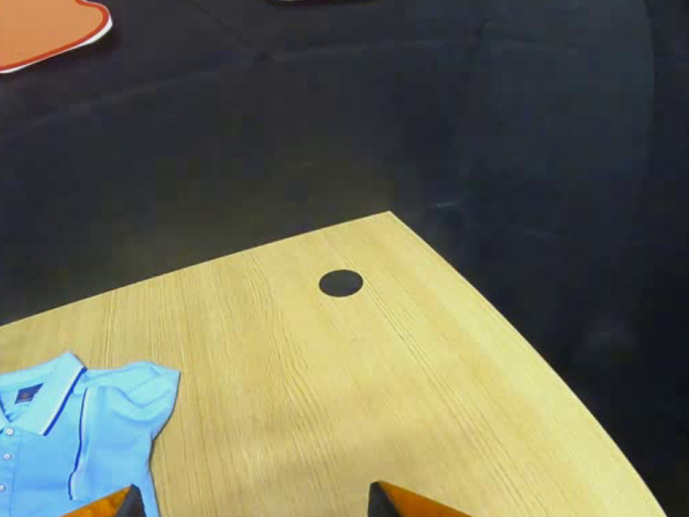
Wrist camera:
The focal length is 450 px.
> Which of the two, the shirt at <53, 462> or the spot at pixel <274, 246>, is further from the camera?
The spot at pixel <274, 246>.
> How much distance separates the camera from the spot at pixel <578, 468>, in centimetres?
25 centimetres.
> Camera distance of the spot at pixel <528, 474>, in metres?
0.26 metres.
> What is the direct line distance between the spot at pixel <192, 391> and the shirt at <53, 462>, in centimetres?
16 centimetres.
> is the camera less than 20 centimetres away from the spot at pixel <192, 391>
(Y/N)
N.
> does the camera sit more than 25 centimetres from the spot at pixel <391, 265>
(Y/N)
Y.
